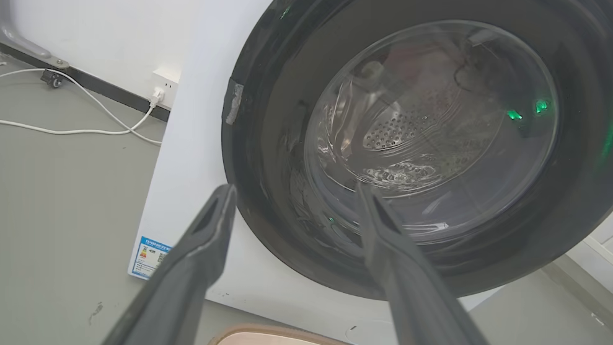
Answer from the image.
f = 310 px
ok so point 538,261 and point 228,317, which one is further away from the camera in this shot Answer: point 228,317
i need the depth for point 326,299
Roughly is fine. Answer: about 58 centimetres
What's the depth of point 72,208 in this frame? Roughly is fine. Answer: about 65 centimetres
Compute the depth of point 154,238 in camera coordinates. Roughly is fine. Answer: about 50 centimetres
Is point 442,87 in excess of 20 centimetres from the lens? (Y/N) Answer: Y
